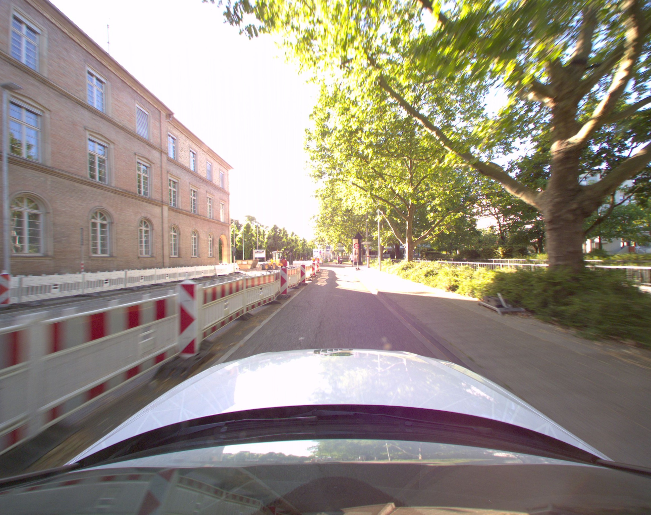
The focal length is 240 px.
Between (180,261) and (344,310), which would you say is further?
(180,261)

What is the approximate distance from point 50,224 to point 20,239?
3.76 feet

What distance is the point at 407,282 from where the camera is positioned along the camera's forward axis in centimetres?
1306

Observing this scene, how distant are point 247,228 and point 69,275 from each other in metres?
46.0

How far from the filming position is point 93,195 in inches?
540

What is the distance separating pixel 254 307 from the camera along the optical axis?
6.93 metres

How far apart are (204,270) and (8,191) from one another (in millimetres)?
11996

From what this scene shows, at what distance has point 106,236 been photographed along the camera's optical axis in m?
14.7

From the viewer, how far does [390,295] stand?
29.9 ft

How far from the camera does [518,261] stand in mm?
6087

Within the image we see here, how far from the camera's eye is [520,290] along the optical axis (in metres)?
5.65

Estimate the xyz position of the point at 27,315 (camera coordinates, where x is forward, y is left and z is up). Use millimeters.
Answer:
(8112, 10078, -1951)

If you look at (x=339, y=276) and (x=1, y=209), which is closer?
(x=1, y=209)

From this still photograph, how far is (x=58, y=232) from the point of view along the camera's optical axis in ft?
39.3

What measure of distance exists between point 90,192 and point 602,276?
21.0m

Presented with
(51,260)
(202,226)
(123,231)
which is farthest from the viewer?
(202,226)

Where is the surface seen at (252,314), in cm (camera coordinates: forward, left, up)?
(661, 209, -155)

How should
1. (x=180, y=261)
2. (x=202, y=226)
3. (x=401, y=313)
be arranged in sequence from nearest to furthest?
(x=401, y=313) < (x=180, y=261) < (x=202, y=226)

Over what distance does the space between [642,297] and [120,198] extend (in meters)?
22.1

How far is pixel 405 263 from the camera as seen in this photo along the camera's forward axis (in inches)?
661

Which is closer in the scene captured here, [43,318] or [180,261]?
[43,318]

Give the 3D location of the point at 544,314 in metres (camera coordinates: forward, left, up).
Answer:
(4.86, -4.27, -1.14)

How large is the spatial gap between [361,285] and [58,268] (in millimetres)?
15190
